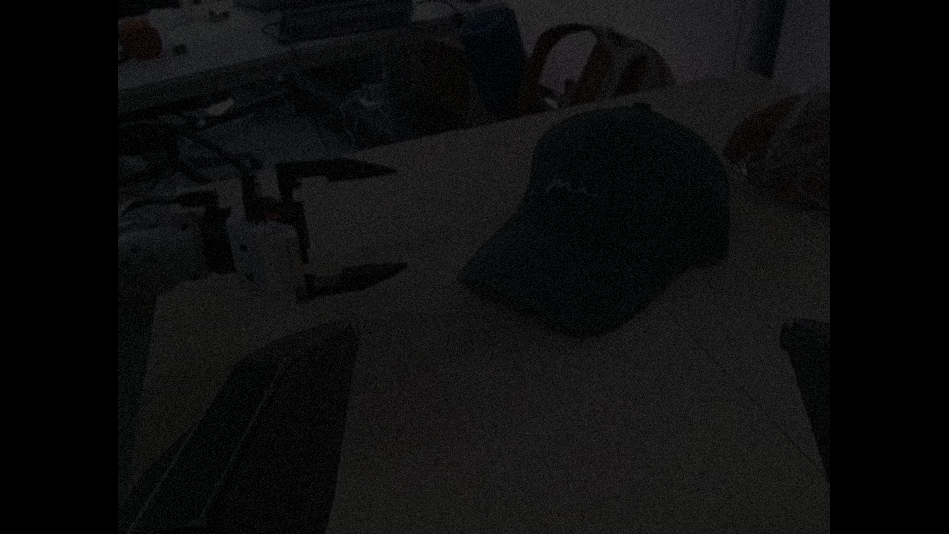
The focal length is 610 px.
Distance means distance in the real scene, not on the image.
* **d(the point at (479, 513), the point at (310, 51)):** 1240 mm
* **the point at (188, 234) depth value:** 399 mm
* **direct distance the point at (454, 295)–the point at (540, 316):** 89 mm
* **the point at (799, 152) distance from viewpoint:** 576 mm
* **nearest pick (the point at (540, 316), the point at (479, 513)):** The point at (479, 513)
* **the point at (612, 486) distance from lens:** 353 mm
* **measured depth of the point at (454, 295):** 519 mm
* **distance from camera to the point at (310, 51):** 1359 mm
